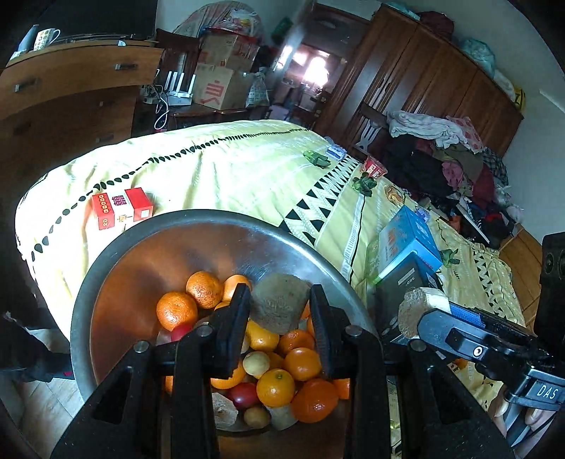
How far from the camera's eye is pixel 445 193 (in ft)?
4.324

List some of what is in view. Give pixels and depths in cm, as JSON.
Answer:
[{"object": "black box", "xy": [406, 279], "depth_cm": 28.7}, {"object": "steel bowl", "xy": [117, 282], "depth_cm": 13.3}, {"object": "bedspread", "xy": [230, 170], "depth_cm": 49.2}, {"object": "red pack", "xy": [120, 208], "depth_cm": 22.7}, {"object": "paler chunk", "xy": [420, 304], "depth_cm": 9.7}, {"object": "blue box", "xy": [410, 237], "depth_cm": 33.0}]

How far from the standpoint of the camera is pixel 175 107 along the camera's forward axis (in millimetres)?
1067

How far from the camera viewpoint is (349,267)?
1.352 ft

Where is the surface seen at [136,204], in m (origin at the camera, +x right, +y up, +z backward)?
(-0.198, 0.042, -0.247)

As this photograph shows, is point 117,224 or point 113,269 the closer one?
point 113,269

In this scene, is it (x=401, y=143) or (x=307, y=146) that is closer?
(x=307, y=146)

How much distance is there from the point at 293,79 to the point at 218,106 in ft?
4.718

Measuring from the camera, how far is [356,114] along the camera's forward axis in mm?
1779

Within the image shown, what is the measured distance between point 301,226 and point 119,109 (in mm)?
1001

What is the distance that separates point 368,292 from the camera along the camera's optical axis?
365 millimetres

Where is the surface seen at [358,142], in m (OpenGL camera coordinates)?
(0.744, 0.900, -1.869)

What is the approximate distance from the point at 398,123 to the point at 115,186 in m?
1.794

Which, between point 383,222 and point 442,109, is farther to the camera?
point 442,109

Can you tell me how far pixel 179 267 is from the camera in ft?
0.670

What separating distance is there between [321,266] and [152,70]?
1.020 m

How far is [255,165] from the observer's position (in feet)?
1.852

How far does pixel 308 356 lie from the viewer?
0.175m
